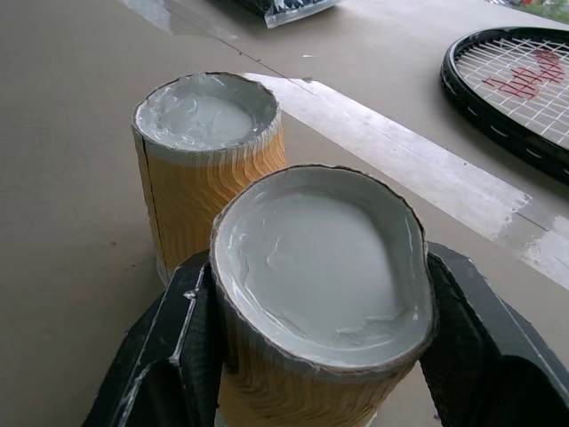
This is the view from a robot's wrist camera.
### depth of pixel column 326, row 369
About 6.2cm.

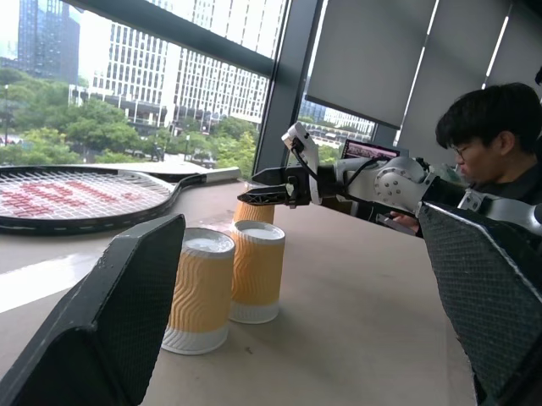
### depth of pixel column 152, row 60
About 127.8cm.

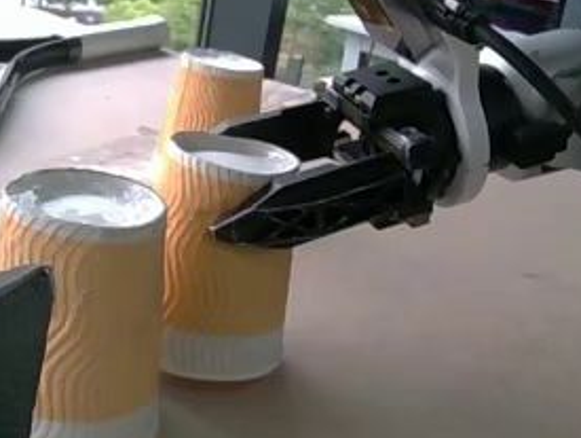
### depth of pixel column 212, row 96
About 49.4cm.

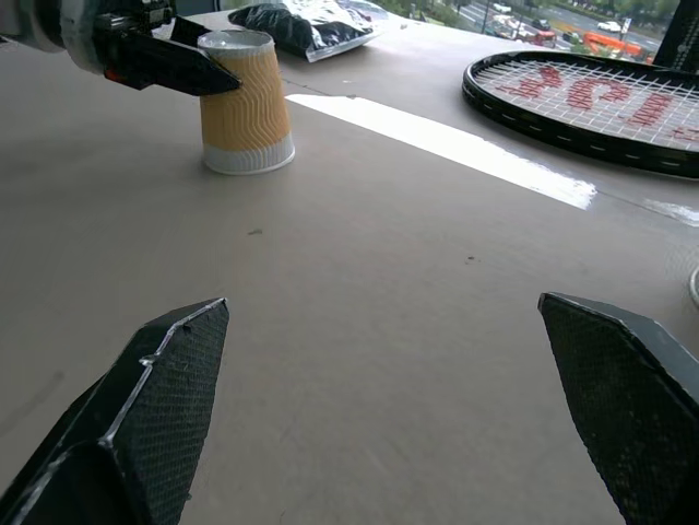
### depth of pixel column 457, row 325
About 21.1cm.

